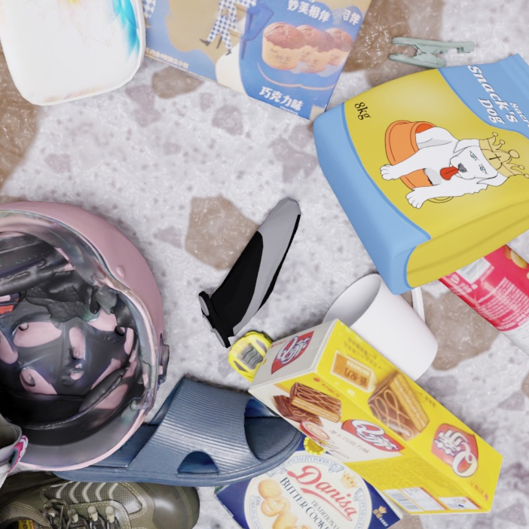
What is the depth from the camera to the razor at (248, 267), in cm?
67.8
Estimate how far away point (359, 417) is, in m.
0.632
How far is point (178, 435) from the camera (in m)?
0.648
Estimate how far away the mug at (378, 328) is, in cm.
68.0
